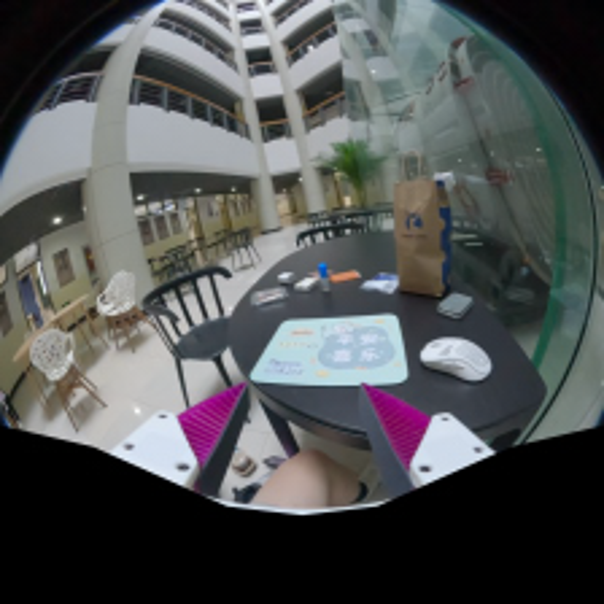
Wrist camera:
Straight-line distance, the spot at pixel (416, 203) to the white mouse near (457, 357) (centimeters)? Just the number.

35.9

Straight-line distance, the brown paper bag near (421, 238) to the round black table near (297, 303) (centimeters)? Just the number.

36.9

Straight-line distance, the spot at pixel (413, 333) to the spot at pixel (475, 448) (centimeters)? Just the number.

38.3

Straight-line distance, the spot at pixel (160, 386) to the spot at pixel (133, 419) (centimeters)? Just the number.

42.2

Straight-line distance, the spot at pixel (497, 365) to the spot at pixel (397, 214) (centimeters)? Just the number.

40.7

